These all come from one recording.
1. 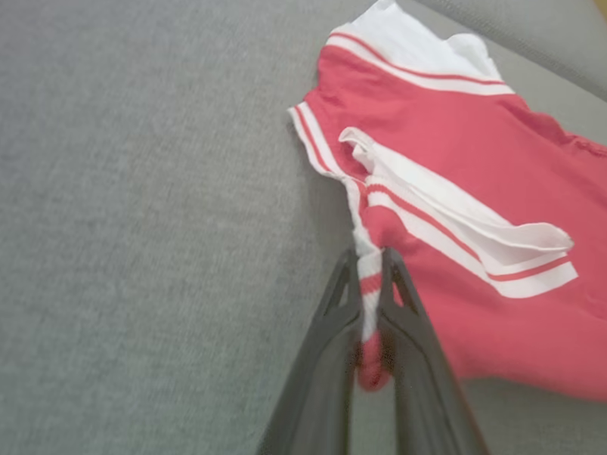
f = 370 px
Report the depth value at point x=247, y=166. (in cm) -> About 19.0 centimetres.
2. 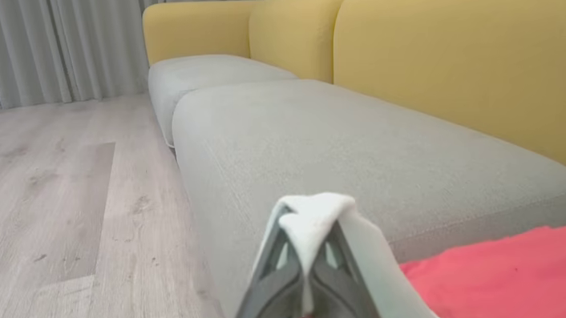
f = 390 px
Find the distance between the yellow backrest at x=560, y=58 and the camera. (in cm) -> About 65.3 centimetres.
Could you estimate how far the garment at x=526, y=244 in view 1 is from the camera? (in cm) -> About 19.1 centimetres.
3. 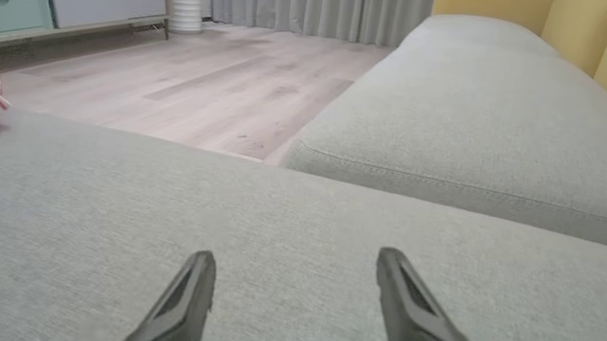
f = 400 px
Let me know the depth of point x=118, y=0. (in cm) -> About 247.7 centimetres.
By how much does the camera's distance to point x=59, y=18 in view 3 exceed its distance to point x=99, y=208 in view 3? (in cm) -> About 187.1 centimetres.
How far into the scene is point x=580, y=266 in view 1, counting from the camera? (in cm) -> About 22.3 centimetres.
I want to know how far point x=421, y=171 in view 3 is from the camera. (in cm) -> About 47.5 centimetres.
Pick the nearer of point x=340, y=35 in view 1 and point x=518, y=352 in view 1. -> Point x=518, y=352 in view 1.
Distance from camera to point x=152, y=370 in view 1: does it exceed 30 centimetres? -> No.
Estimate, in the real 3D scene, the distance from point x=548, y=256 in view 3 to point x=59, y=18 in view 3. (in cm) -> About 248.0 centimetres.
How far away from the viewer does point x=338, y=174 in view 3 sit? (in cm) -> About 49.5 centimetres.
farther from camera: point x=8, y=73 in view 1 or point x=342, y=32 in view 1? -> Point x=342, y=32 in view 1.
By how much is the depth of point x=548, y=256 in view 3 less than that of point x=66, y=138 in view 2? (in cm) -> 192.3 centimetres.
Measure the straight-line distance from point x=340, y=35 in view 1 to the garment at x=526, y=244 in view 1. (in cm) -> About 18.1 centimetres.
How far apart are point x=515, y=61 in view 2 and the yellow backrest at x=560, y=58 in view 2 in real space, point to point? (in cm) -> About 9.2 centimetres.
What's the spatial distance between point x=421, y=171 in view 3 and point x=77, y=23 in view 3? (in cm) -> About 235.5 centimetres.
